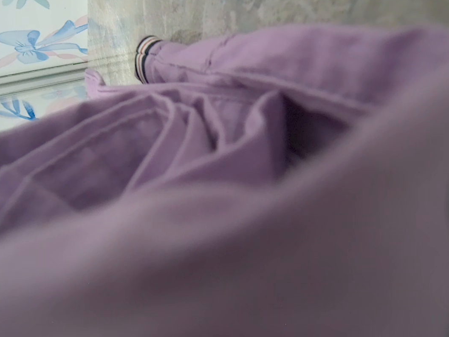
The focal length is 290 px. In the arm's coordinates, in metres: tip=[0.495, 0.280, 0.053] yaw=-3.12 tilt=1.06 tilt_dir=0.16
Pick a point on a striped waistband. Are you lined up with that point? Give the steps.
Striped waistband: pixel (142, 59)
Spot straight below the gripper: (304, 274)
Offset right in the picture ≈ -0.114 m
Offset up in the picture ≈ 0.049 m
Picture right, in the arm's axes = (cos(yaw), sin(yaw)) = (cos(-3.12), sin(-3.12)) = (-1.000, -0.022)
Picture up, in the arm's axes = (-sin(yaw), cos(yaw)) = (0.022, -1.000)
Move = offset right · picture right + offset up · picture up = -0.114 · (-1.000, -0.022) + 0.049 · (0.022, -1.000) = (0.115, -0.046) m
Goal = tip + move = (0.495, 0.280) + (0.115, -0.046) = (0.610, 0.234) m
Distance to move = √(0.115² + (-0.046)²) = 0.124 m
Lined up (within 0.02 m)? 0.124 ≥ 0.02, so no
